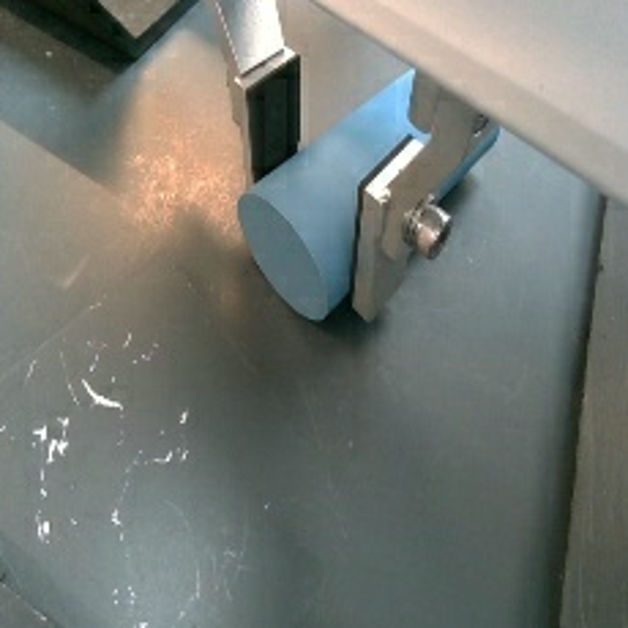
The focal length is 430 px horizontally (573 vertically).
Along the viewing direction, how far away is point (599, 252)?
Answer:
about 167 millimetres
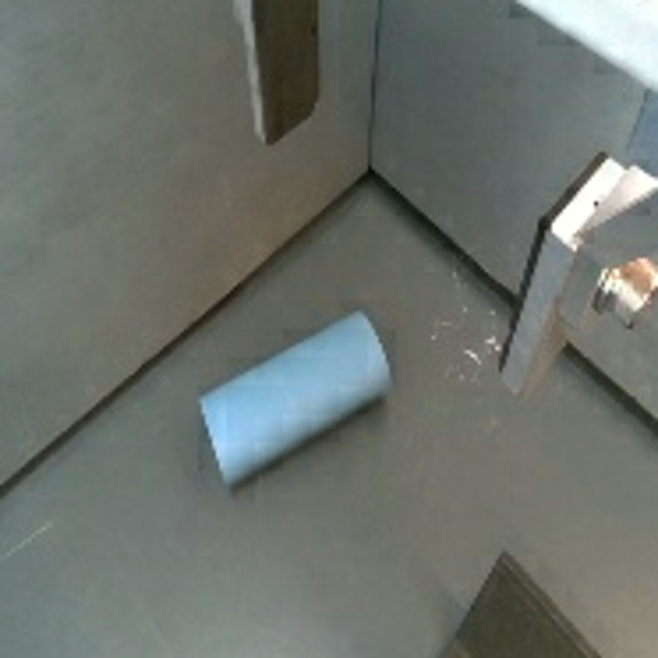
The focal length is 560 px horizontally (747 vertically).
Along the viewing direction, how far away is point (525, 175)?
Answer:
about 344 millimetres
